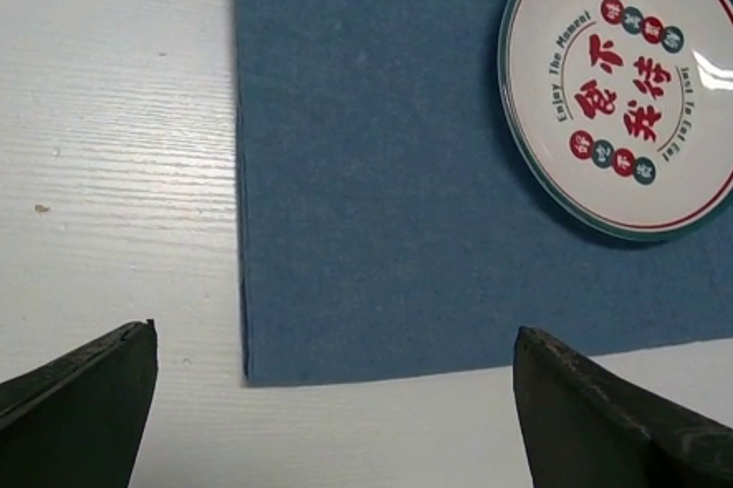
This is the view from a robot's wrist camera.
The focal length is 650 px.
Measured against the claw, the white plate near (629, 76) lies right.
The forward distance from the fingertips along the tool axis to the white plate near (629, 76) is 28 cm.
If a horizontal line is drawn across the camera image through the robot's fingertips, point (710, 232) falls above it.
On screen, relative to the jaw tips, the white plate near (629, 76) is higher.
